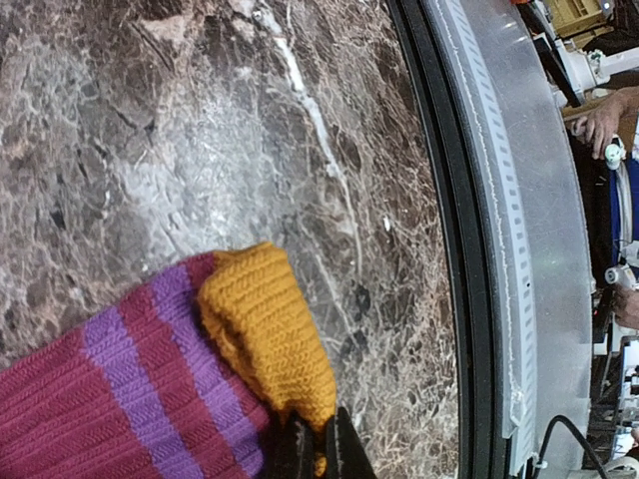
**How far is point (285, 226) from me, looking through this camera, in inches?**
About 4.2 inches

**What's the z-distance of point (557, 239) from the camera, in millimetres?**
About 306 millimetres

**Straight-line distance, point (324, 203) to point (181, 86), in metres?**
About 0.060 metres

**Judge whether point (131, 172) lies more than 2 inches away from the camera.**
Yes

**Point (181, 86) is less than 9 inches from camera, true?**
Yes

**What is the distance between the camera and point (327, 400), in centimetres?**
About 8.4 centimetres

